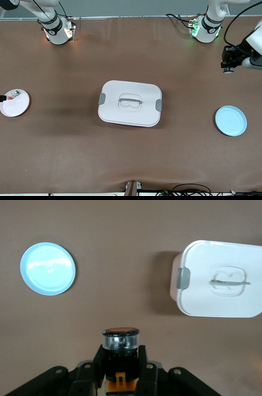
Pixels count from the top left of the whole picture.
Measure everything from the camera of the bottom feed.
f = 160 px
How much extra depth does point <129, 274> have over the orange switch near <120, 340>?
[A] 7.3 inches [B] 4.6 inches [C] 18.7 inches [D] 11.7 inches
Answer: [C]
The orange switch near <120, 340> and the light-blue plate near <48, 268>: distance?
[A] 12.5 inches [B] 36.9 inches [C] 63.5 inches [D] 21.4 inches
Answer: [D]
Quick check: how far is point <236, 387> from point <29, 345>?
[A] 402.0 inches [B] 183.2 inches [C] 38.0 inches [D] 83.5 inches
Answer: [C]
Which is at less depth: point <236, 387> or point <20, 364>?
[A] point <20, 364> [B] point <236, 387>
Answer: [A]
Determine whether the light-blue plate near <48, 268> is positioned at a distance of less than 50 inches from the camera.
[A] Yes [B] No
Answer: [A]
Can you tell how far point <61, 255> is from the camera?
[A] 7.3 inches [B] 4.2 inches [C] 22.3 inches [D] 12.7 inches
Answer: [C]
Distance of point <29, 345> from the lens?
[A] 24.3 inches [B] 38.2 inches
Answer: [A]
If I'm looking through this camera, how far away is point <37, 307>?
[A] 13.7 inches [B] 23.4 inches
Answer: [B]
